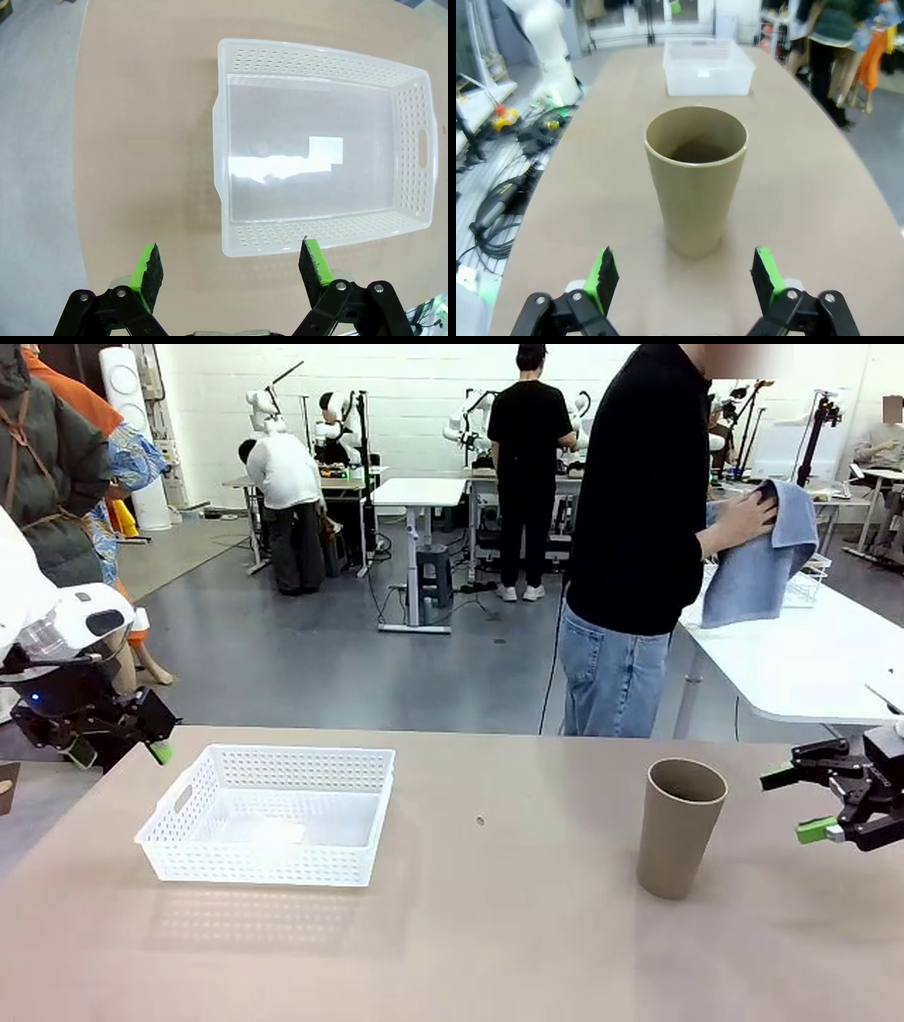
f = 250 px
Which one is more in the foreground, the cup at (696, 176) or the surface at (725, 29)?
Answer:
cup at (696, 176)
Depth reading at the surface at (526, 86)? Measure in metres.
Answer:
2.89
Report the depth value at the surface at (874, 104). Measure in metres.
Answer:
2.39
